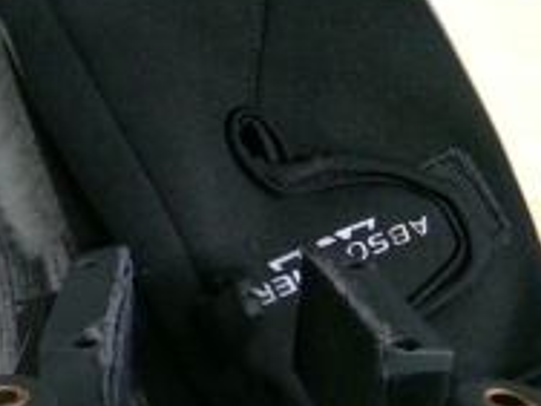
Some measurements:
Of the pair the surface at 346,53 and the surface at 355,341, the one farther out is the surface at 346,53.
The z-distance from the camera to the surface at 323,159 is 5.5 inches.
The vector from the surface at 323,159 to the surface at 364,367 has a length of 2.6 inches.
The z-distance from the camera to the surface at 441,87 is 6.1 inches.
The distance from the camera to the surface at 364,367 is 3.1 inches.
In this image, the depth of the surface at 499,263 is roughly 5.8 inches.
The depth of the surface at 418,110 is 5.9 inches.
